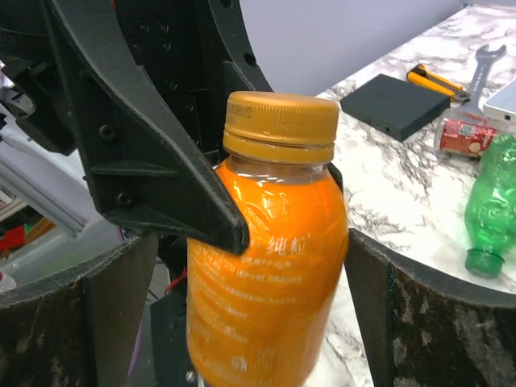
Input: Which way does the cap @ (272, 126) slide in the picture if it's pulled toward the bottle @ (489, 215), left or right?
Output: right
Input: If the camera were pointing due north, would the cap @ (272, 126) be west or east of the bottle @ (489, 215)?
Output: west
Input: If a level laser beam moves downward across the image from its top, which of the bottle @ (489, 215) or the cap @ (272, 126) does it cross first?
Output: the cap
